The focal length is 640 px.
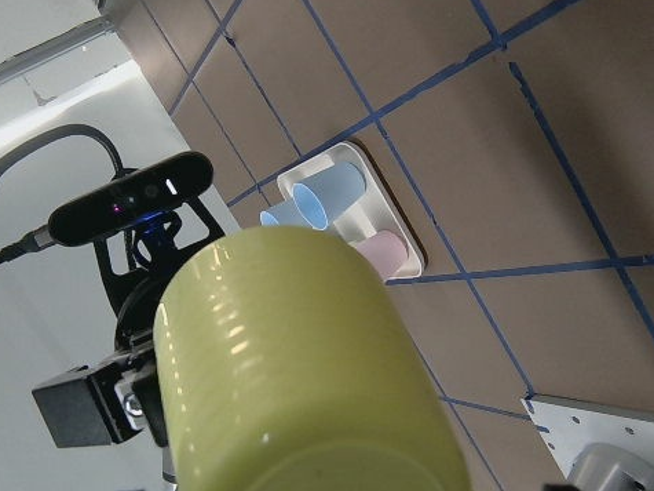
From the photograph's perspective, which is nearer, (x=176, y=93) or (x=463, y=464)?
(x=463, y=464)

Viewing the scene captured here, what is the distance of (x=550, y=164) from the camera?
2.053 feet

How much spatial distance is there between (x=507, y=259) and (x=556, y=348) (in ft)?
0.413

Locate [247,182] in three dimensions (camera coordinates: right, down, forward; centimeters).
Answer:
(-15.8, -12.4, 126.9)

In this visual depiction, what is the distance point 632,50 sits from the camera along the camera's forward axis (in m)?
0.499

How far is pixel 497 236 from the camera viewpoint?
74.7 centimetres

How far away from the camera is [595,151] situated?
57.5cm

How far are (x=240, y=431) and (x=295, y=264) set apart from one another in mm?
53

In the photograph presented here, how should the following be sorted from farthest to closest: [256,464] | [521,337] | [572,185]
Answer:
[521,337]
[572,185]
[256,464]

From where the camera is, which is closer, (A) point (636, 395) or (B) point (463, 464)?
(B) point (463, 464)

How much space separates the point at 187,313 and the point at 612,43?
462 mm

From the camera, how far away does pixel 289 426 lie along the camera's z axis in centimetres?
12.2

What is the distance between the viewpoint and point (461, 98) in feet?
2.197

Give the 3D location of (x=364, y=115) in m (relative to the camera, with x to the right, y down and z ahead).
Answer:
(0.047, -0.165, 0.824)

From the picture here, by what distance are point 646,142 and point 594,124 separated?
46mm

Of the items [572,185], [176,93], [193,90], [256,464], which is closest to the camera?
[256,464]

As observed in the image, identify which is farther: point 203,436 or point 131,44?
point 131,44

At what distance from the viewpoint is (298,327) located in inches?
5.69

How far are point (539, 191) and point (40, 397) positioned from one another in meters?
0.532

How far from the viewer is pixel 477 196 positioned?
0.737 metres

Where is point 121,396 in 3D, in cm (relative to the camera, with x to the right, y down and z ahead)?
(-7.3, 5.4, 22.2)

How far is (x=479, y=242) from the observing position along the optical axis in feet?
2.560
